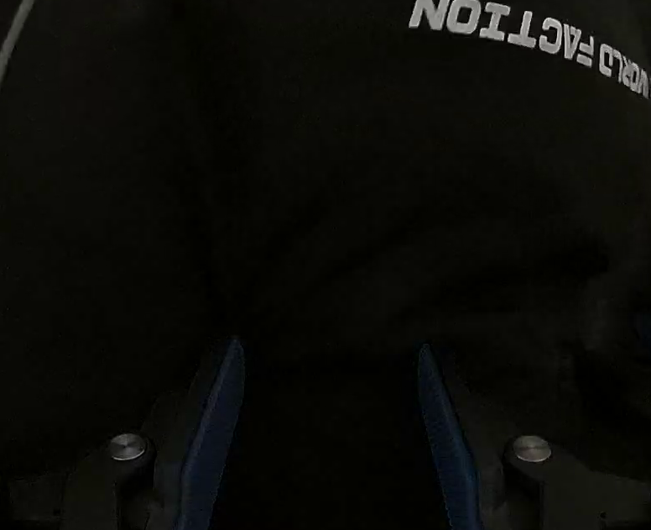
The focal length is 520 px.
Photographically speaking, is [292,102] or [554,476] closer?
[554,476]

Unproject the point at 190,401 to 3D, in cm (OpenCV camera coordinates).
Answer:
(-2.5, 2.6, 9.4)

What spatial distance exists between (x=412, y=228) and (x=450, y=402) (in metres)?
0.043

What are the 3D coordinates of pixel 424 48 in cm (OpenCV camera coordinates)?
(2.4, -5.2, 11.6)

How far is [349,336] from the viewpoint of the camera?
0.122 metres

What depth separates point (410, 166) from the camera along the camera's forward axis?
0.382 ft

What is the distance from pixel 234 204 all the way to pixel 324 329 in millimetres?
36

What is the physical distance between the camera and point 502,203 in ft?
0.397

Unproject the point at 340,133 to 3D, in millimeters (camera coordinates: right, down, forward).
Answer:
(3, -30, 116)

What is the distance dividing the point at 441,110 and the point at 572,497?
0.289ft

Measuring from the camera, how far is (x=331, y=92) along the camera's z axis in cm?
11.6

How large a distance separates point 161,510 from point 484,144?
4.02 inches

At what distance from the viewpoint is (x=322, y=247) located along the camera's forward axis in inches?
4.78

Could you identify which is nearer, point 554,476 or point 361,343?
point 554,476

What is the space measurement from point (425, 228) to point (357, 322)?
27 millimetres

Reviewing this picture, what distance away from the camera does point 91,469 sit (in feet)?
0.234

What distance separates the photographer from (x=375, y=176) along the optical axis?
11.7 cm

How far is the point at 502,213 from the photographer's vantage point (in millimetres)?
121

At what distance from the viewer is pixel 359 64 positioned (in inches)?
4.56

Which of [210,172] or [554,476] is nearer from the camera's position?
[554,476]

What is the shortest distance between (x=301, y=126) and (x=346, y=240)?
0.028 m
